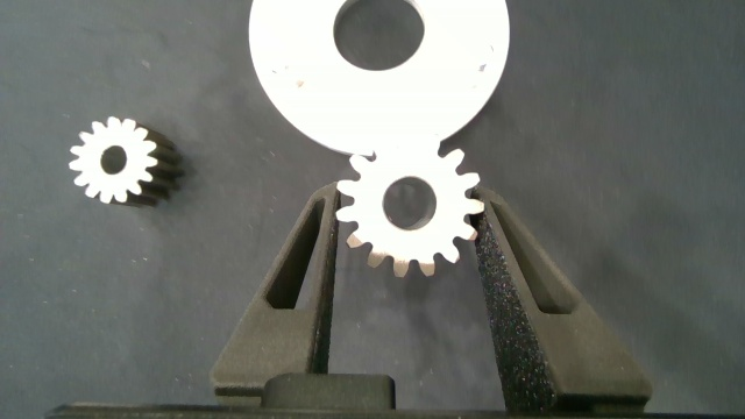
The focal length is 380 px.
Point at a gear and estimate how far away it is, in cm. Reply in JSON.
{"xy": [408, 244], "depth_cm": 10.5}
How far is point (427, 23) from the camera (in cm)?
20.4
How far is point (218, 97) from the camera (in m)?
0.211
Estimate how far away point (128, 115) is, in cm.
21.1
